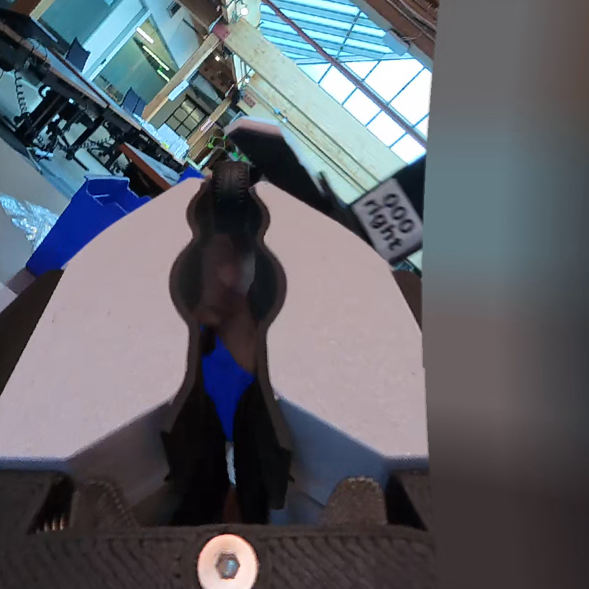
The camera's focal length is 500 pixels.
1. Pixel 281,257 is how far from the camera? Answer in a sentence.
Along the camera's viewing axis, pixel 281,257 is 9.8 cm out.
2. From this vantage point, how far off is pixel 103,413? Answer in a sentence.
The distance between the lens and pixel 103,413 is 6.9 cm.
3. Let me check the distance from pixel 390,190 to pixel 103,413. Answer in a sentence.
Pixel 390,190 and pixel 103,413 are 24.7 cm apart.
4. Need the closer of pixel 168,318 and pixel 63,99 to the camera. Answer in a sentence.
Of pixel 168,318 and pixel 63,99, the camera is closer to pixel 168,318.
